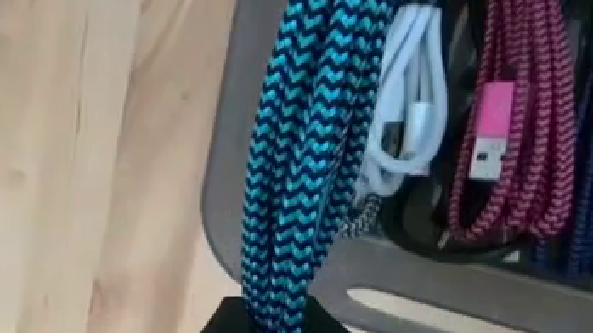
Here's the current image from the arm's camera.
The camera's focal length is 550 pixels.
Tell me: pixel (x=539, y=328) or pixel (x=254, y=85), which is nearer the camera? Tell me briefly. Going with pixel (x=539, y=328).
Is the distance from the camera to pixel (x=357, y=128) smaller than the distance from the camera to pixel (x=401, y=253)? Yes
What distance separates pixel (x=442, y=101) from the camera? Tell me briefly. Somewhere near 18.2 cm.
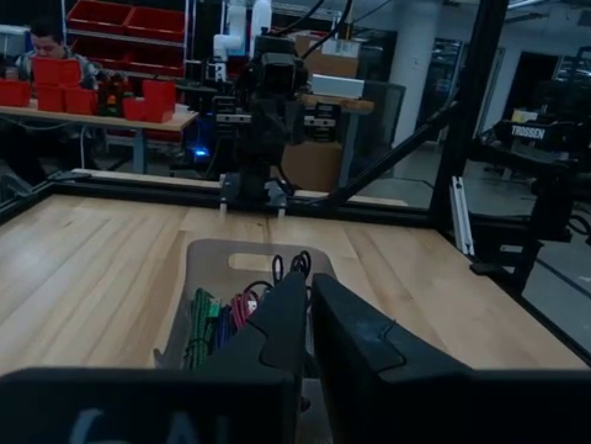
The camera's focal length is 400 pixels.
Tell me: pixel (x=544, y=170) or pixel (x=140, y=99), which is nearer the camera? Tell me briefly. Going with pixel (x=544, y=170).
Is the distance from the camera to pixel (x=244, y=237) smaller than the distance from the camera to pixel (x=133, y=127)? Yes
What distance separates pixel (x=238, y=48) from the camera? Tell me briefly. Somewhere near 237.1 cm.
